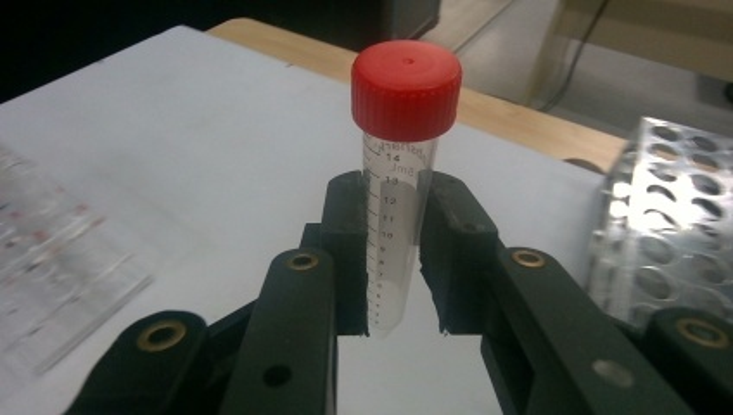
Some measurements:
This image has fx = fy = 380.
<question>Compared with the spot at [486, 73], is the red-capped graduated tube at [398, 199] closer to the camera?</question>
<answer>Yes</answer>
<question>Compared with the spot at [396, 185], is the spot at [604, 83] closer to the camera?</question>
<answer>No</answer>
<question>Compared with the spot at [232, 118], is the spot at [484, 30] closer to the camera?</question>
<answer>No</answer>
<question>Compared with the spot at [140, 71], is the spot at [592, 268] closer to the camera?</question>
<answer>Yes</answer>
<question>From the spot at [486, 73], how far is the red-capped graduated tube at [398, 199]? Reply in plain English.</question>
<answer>That's roughly 193.0 cm.</answer>
